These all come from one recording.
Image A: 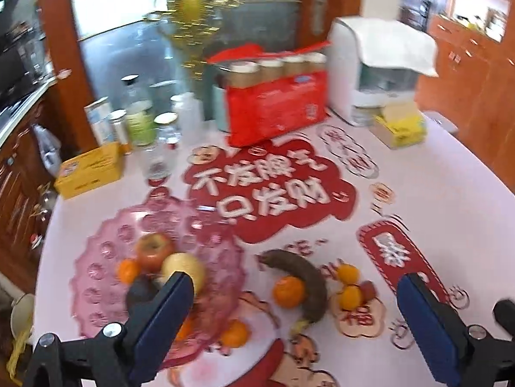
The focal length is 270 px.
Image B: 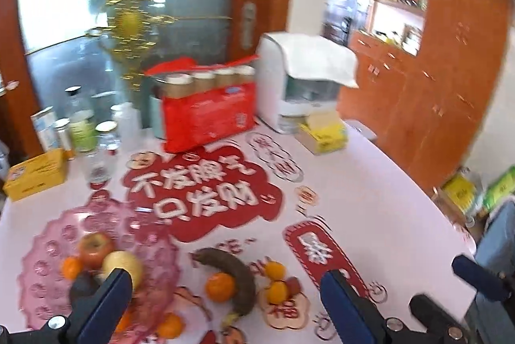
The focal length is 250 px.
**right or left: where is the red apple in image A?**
left

